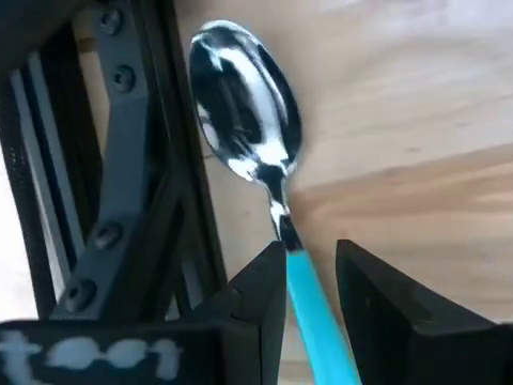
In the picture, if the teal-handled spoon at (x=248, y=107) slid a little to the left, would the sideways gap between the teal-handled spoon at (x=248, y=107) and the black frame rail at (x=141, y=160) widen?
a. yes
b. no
b
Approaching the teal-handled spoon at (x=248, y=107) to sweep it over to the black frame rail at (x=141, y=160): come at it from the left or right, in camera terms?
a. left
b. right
b
